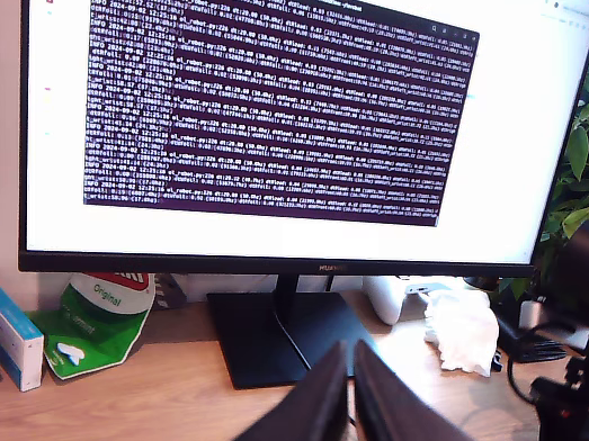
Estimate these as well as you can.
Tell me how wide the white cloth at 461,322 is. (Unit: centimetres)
9.2
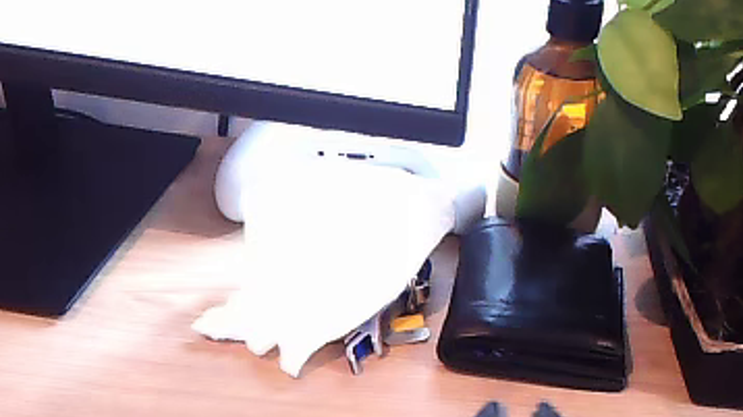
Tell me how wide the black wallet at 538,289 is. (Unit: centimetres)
8.9
